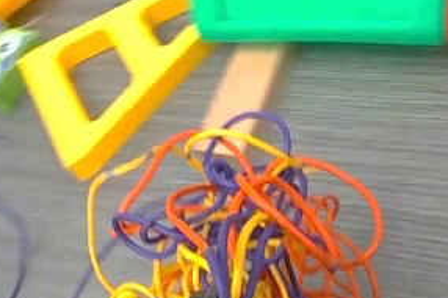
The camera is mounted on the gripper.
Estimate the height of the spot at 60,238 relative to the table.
Its height is 0.0 inches.
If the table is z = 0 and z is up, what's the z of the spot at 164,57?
Its height is 0.6 inches.
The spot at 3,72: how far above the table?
It's 0.7 inches up.
